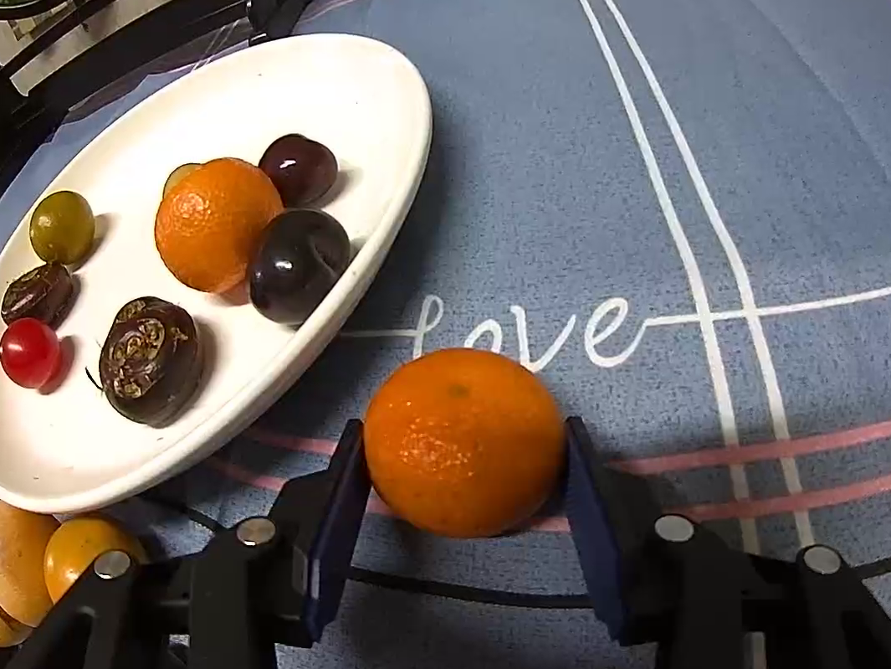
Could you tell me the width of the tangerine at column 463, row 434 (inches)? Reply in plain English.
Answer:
I'd put it at 1.7 in.
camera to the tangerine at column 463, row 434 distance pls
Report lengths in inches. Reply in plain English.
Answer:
Somewhere near 3.9 in.
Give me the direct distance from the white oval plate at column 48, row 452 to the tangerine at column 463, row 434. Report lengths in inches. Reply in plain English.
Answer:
roughly 6.6 in
